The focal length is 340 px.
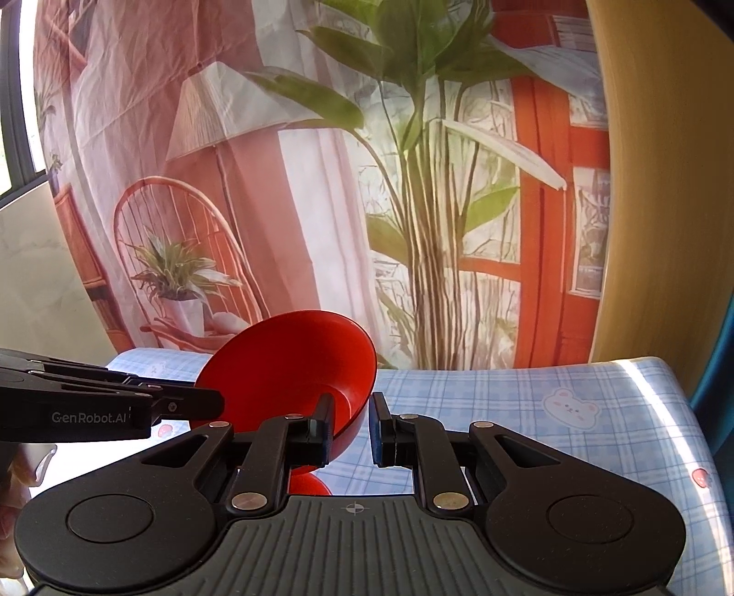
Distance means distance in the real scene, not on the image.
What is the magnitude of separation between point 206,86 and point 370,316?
1.416ft

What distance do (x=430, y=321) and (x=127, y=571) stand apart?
1.516 feet

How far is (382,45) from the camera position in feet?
0.959

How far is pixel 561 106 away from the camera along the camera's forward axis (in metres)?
0.255

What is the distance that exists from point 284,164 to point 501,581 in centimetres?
46.7

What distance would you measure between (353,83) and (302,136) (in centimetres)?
9.7

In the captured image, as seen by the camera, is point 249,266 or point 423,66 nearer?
point 423,66

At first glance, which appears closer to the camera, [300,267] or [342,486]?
[342,486]

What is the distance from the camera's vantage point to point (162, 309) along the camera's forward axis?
712mm

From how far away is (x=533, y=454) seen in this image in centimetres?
6.9

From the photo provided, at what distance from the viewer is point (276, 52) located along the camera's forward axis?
1.092 feet

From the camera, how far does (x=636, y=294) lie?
1.086ft

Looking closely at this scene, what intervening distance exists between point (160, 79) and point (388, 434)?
619 millimetres

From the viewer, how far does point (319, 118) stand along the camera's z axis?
0.369m

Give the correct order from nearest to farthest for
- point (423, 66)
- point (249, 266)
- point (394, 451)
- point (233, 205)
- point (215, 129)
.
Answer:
point (394, 451), point (423, 66), point (215, 129), point (233, 205), point (249, 266)

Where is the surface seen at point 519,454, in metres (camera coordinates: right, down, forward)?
(0.042, 0.034, 0.072)

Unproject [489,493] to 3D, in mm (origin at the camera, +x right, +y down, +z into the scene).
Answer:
(32, 40, 66)

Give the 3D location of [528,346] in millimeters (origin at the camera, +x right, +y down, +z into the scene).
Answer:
(236, 38, 406)

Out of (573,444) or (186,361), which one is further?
(186,361)

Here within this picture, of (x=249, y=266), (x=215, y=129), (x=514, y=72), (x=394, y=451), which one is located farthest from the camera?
(x=249, y=266)

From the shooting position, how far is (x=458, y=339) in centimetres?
46.5

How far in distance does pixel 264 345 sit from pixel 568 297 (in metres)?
0.352

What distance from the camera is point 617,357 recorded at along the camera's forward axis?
36.4 cm
